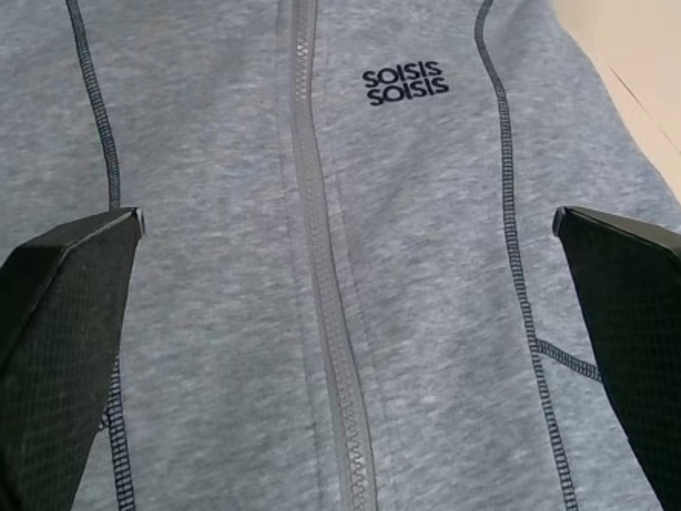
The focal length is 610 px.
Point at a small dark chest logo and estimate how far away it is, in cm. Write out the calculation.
Pixel: (405, 85)
Edge pixels: (367, 88), (443, 75)
Span in pixels = sqrt((443 - 367)**2 + (88 - 75)**2) = 77 px
Real span ~ 4.0 cm
Depth = focal length * real span / span in pixels = 610 * 4.0 / 77 = 31.7 cm
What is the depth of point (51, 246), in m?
0.074
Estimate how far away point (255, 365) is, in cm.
22.1
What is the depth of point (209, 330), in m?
0.227
